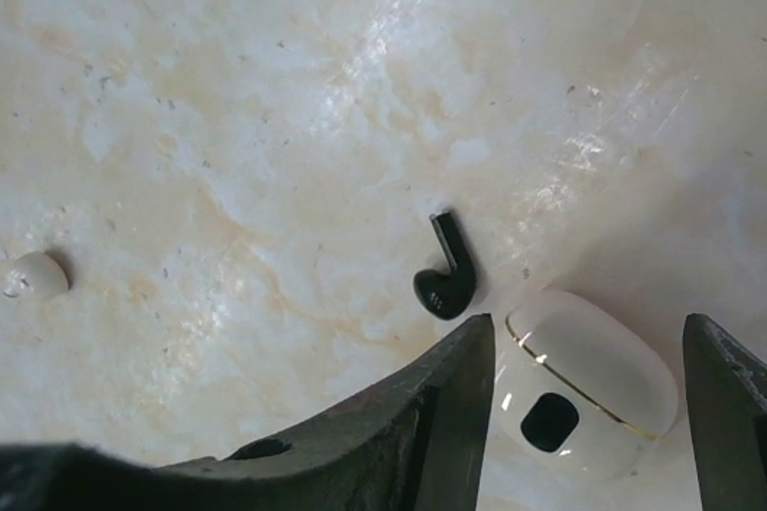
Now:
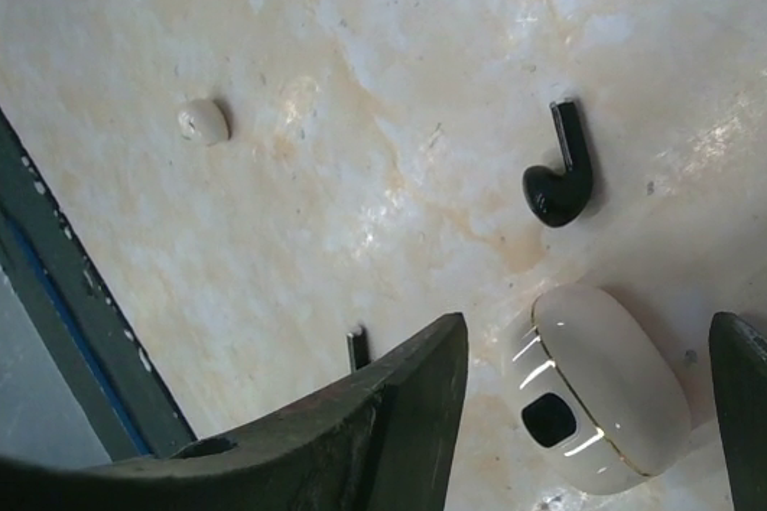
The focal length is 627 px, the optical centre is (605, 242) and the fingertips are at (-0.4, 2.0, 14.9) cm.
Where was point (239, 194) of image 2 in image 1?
[84, 345]
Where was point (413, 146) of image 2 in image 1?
[295, 268]
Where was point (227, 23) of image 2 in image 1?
[61, 174]
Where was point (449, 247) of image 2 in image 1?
[344, 355]
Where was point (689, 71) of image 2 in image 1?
[544, 177]
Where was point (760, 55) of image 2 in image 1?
[598, 161]
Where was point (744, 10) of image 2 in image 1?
[580, 128]
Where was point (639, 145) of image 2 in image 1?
[511, 240]
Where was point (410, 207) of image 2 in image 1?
[298, 325]
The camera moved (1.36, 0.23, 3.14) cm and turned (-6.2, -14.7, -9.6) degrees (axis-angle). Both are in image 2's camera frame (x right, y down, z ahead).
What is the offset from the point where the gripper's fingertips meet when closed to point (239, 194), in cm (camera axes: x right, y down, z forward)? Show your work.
Same point in image 1: (84, 345)
Lens distortion: small
With the camera's turn undone = (84, 345) rotated by (6.2, 14.7, 9.6) degrees = (311, 204)
Parallax in x = 311 − 239 = 72 px
Pixels from centre = 311 − 605 = -294 px
Depth = (focal length × move right − pixels from centre × move ahead) ÷ parallax = (627 × 1.36 − (-294) × 3.14) ÷ 72 = (852.72 − (-923.16)) ÷ 72 = 1775.88 ÷ 72 = 24.7 cm
Right of the camera ≈ -14.6 cm
Down from the camera ≈ -1.9 cm
Offset = (right, down, depth) − fingertips = (-14.6, -1.9, 24.7) − (-0.4, 2.0, 14.9) = (-14.2, -3.9, 9.8) cm
Would the fingertips close on that exact spot? no
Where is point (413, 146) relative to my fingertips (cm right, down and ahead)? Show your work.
Same point in image 1: (295, 268)
Lens distortion: small
With the camera's turn undone = (295, 268) rotated by (6.2, 14.7, 9.6) degrees = (480, 166)
Parallax in x = 480 − 413 = 67 px
Pixels from centre = 480 − 605 = -125 px
Depth = (focal length × move right − pixels from centre × move ahead) ÷ parallax = (627 × 1.36 − (-125) × 3.14) ÷ 67 = (852.72 − (-392.5)) ÷ 67 = 1245.22 ÷ 67 = 18.6 cm
Right of the camera = (x − centre x) × depth ÷ focal length = (413 − 605) × 18.6 ÷ 627 = -5.7 cm
Down from the camera = (y − centre y) × depth ÷ focal length = (146 − 242) × 18.6 ÷ 627 = -2.8 cm
Offset = (right, down, depth) − fingertips = (-5.7, -2.8, 18.6) − (-0.4, 2.0, 14.9) = (-5.3, -4.8, 3.7) cm
Would the fingertips close on that exact spot? no
